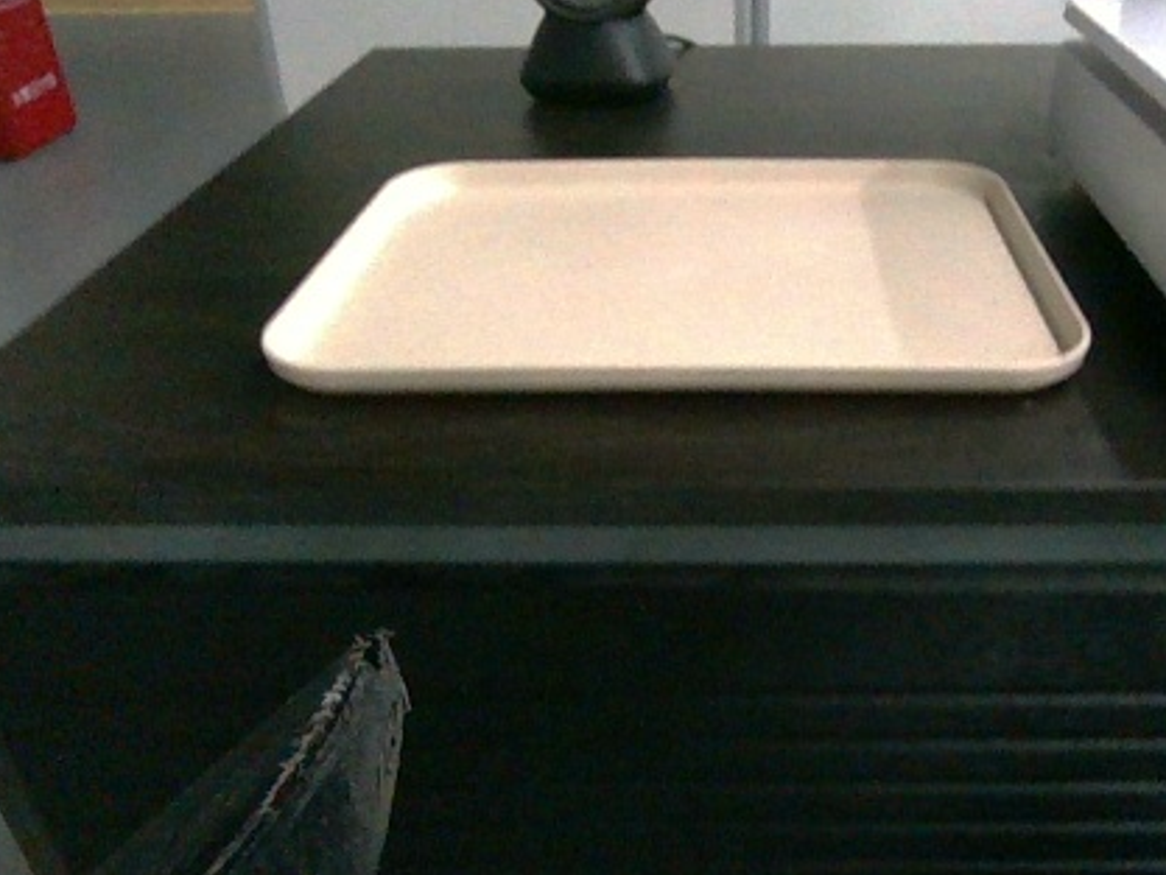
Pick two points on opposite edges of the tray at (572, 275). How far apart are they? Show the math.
Real size ~ 30.3 cm
Opposite edges: (308, 275), (1058, 275)
Apparent size = 1058 - 308 = 750 px
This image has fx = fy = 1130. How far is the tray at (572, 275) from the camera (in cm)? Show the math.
Distance from the camera = focal length * real size / apparent size = 1130 * 30.3 / 750 = 45.7 cm
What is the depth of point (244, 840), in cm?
7.4
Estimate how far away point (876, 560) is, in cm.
36.4
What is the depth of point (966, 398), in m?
0.39
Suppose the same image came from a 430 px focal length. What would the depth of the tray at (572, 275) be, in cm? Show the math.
Distance from the camera = focal length * real size / apparent size = 430 * 30.3 / 750 = 17.4 cm
